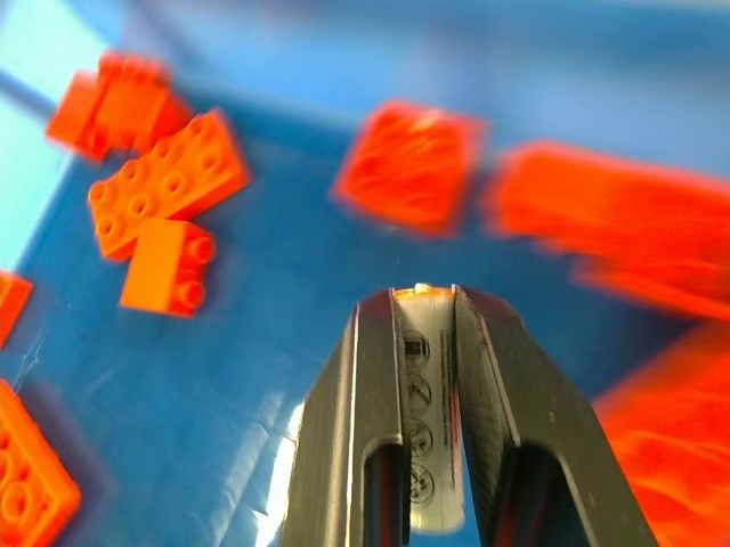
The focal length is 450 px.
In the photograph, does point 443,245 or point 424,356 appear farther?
point 443,245

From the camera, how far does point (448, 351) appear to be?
3.58 inches

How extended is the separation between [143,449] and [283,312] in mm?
72

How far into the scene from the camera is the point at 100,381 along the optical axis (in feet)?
0.566

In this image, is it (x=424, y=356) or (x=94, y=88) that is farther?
(x=94, y=88)

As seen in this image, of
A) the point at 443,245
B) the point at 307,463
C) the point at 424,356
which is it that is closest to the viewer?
the point at 307,463

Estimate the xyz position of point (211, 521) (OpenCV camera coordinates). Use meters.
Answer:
(-0.049, 0.081, 0.146)

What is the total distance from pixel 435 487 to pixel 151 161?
15.4 centimetres

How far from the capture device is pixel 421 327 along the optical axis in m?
0.091

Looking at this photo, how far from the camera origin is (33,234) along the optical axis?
0.195 meters

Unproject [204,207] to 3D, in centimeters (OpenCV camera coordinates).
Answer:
(-5.8, -2.5, 16.9)

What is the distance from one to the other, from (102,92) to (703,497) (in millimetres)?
232

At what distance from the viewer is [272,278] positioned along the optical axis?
0.519 ft

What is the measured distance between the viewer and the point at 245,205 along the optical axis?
167 millimetres

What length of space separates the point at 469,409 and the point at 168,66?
0.575ft

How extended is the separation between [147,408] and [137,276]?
4.9 centimetres

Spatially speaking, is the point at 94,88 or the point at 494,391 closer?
the point at 494,391

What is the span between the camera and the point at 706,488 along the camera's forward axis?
0.091 metres

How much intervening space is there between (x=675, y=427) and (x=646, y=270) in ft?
0.115

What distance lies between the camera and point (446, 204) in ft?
0.421

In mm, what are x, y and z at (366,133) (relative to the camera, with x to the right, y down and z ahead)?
(2, -43, 139)

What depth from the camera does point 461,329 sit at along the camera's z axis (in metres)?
0.086

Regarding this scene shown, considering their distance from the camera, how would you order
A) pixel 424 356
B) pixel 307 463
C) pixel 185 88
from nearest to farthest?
1. pixel 307 463
2. pixel 424 356
3. pixel 185 88
